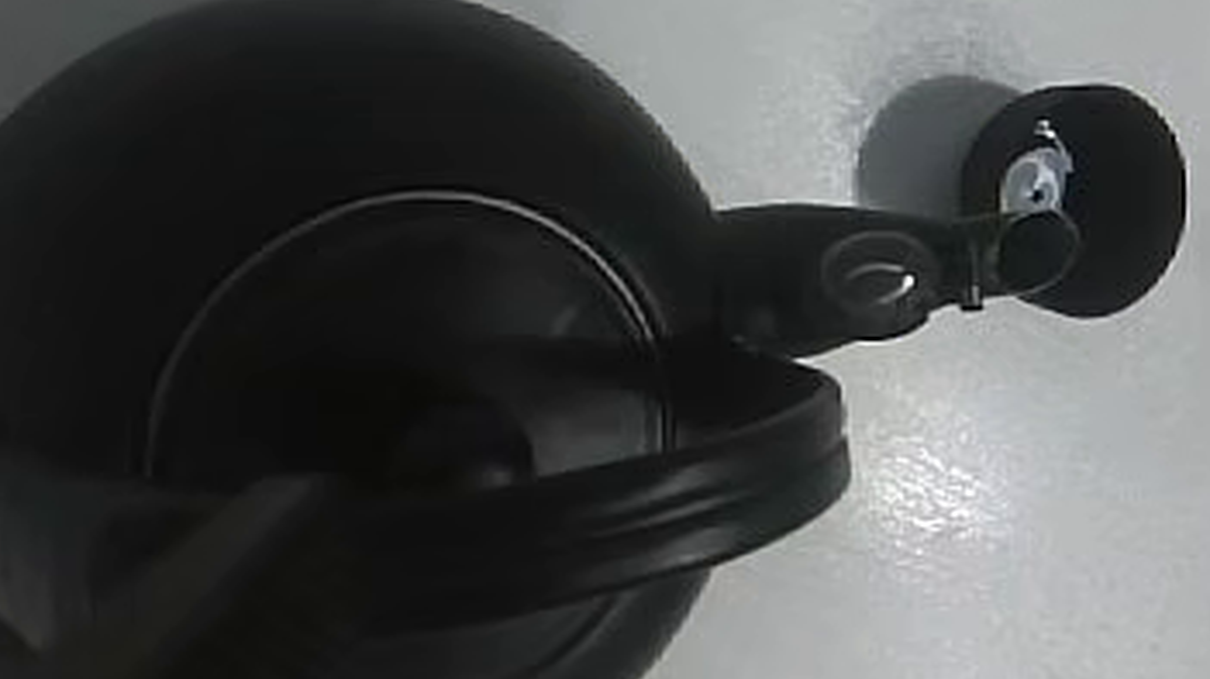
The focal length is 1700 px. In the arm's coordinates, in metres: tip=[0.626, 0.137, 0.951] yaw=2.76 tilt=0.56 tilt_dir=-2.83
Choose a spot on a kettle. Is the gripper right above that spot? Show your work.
Kettle: at (263, 394)
Where the gripper would land: (405, 372)
Gap right in the image ≈ -0.018 m
Gap up in the image ≈ -0.002 m
Image right, in the arm's axes = (cos(yaw), sin(yaw)) = (cos(2.76), sin(2.76)) = (-0.928, 0.372)
Image up, in the arm's axes = (-sin(yaw), cos(yaw)) = (-0.372, -0.928)
Move = gap right * image right + gap up * image up = -0.018 * (-0.928, 0.372) + (-0.002) * (-0.372, -0.928) = (0.017, -0.005) m
Goal = tip + move = (0.626, 0.137) + (0.017, -0.005) = (0.643, 0.132) m
Distance to move = sqrt(0.017^2 + (-0.005)^2) = 0.018 m
Lined up (within 0.02 m)? 0.018 < 0.02, so yes
